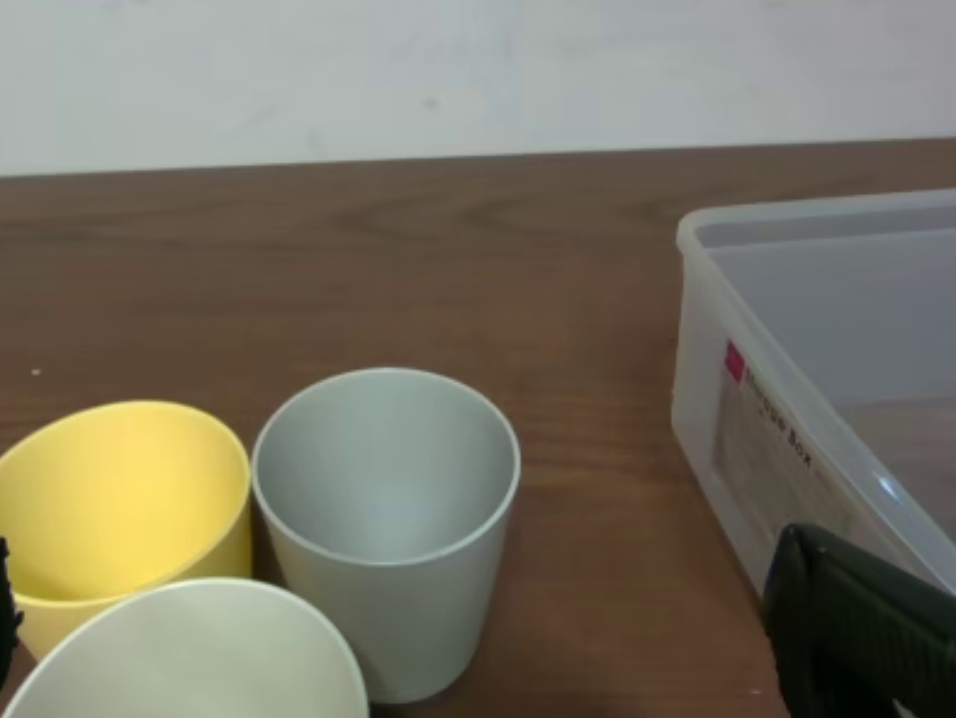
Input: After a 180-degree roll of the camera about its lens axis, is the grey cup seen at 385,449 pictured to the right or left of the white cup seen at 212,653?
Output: left
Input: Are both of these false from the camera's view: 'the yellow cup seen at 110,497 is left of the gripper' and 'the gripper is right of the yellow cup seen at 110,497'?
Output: no
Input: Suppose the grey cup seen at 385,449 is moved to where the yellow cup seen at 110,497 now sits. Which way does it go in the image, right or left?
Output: left
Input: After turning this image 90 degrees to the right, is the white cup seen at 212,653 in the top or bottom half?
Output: top
